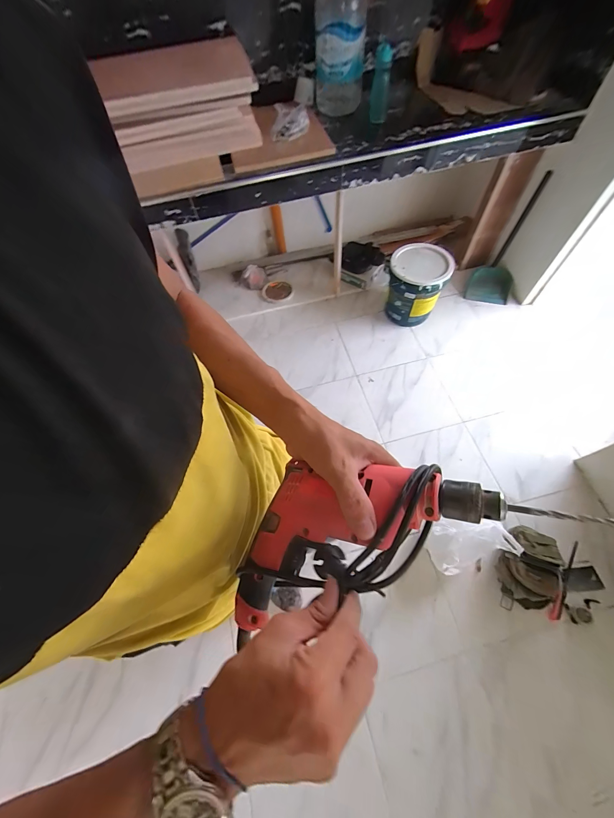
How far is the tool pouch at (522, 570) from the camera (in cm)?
104.9
